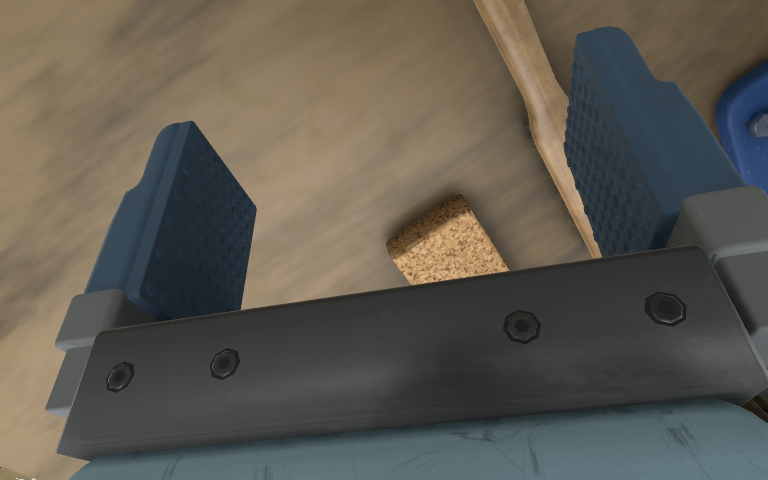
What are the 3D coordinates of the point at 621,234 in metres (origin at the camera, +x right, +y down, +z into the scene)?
(0.049, -0.001, 0.097)

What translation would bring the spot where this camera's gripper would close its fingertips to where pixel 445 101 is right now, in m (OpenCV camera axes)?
(0.038, -0.059, 0.167)

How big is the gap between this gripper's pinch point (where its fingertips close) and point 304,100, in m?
0.172

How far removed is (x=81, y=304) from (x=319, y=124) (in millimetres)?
218

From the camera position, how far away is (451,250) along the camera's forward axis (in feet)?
1.025

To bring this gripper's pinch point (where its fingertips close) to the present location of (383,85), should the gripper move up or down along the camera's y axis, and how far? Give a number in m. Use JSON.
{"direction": "up", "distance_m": 0.066}

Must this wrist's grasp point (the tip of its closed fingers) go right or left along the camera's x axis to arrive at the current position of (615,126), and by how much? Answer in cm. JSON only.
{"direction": "right", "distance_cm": 4.3}

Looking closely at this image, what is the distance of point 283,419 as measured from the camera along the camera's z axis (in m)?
0.063

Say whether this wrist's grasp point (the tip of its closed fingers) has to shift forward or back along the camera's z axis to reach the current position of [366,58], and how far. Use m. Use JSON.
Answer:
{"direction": "forward", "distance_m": 0.149}

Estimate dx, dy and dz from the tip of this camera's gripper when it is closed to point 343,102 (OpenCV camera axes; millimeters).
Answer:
(-26, -56, 159)

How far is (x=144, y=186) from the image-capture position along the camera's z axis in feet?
0.356

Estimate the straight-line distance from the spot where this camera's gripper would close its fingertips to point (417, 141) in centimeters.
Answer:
18.1

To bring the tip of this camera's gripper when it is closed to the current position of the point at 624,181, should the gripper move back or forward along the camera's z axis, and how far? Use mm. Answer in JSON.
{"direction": "back", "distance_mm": 38}

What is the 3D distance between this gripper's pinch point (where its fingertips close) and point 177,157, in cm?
5.4

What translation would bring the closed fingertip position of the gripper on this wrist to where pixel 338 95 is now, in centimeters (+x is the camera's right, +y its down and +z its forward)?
(-2.9, -5.9, 15.6)

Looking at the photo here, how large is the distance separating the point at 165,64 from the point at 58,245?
5.56 inches

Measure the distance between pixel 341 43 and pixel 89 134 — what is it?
158 mm

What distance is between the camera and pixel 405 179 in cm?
31.6

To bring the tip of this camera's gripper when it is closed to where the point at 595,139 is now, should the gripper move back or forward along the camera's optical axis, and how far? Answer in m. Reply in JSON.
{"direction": "back", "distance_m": 0.025}

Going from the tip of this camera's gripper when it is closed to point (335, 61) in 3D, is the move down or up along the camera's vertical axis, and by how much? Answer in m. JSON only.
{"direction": "up", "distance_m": 0.077}
